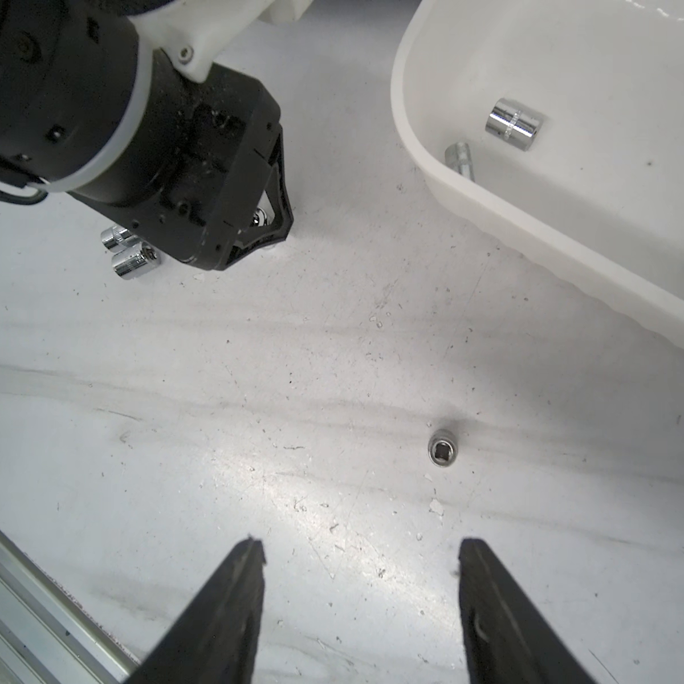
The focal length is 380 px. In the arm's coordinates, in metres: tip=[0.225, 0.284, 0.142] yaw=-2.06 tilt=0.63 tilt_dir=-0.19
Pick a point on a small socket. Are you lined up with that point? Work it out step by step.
Small socket: at (443, 452)
Going straight down, the gripper lands at: (411, 469)
Error right in the picture ≈ 0.018 m
Error up in the picture ≈ 0.012 m
Picture right, in the arm's axes = (cos(yaw), sin(yaw)) = (cos(-2.06), sin(-2.06)) = (-0.470, -0.883)
Picture up, in the arm's axes = (-sin(yaw), cos(yaw)) = (0.883, -0.470)
Move = error right · picture right + error up · picture up = 0.018 · (-0.470, -0.883) + 0.012 · (0.883, -0.470) = (0.002, -0.022) m
Target = tip + move = (0.225, 0.284) + (0.002, -0.022) = (0.227, 0.262) m
Distance to move = √(0.002² + (-0.022)²) = 0.022 m
Lined up (within 0.02 m)? 0.022 ≥ 0.02, so no
